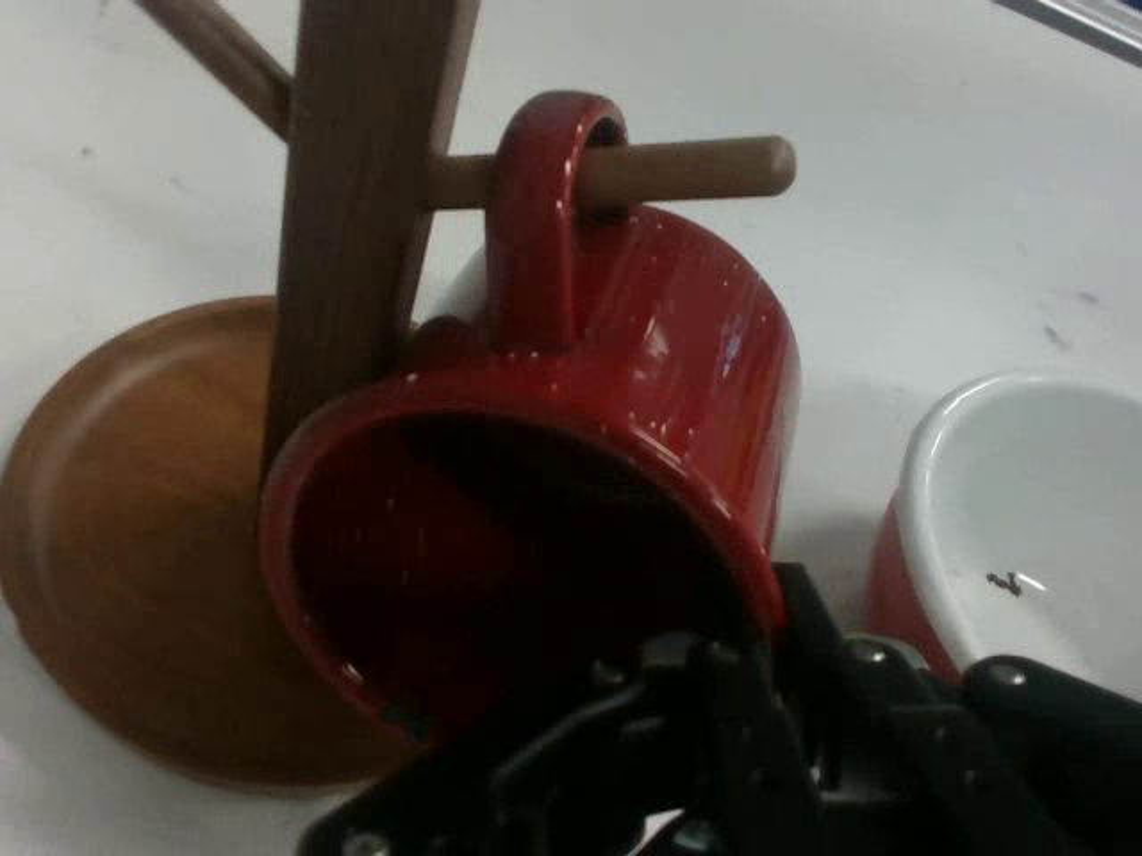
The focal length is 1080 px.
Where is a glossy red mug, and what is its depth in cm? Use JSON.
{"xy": [548, 494], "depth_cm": 22.8}
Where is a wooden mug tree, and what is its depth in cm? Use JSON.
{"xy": [129, 491], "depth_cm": 28.0}
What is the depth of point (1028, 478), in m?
0.34
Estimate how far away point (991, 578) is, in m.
0.36
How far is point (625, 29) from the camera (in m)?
0.51
